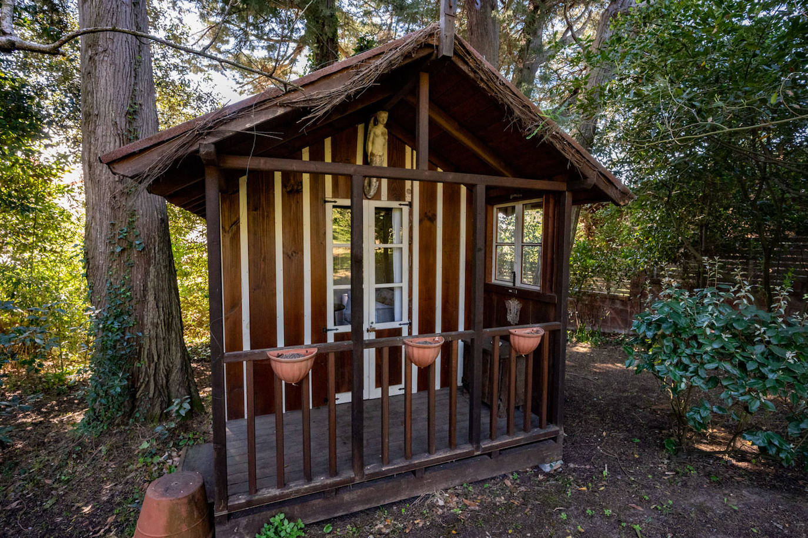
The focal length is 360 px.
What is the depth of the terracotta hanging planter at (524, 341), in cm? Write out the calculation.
Opposite edges: (509, 333), (544, 333)
Physical span ~ 26.6 cm
Apparent span = 544 - 509 = 35 px
Depth = focal length * physical span / apparent span = 360 * 26.6 / 35 = 273.6 cm
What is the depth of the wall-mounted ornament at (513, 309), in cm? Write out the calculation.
Opposite edges: (512, 297), (515, 324)
Physical span ~ 28.6 cm
Apparent span = sqrt((515 - 512)**2 + (324 - 297)**2) = 27 px
Depth = focal length * physical span / apparent span = 360 * 28.6 / 27 = 381.3 cm
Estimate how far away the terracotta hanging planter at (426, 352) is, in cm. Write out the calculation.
Opposite edges: (403, 341), (444, 341)
Physical span ~ 27.0 cm
Apparent span = 444 - 403 = 41 px
Depth = focal length * physical span / apparent span = 360 * 27.0 / 41 = 237.1 cm
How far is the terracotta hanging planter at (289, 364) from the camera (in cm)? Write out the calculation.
Opposite edges: (267, 353), (316, 353)
Physical span ~ 29.0 cm
Apparent span = 316 - 267 = 49 px
Depth = focal length * physical span / apparent span = 360 * 29.0 / 49 = 213.1 cm
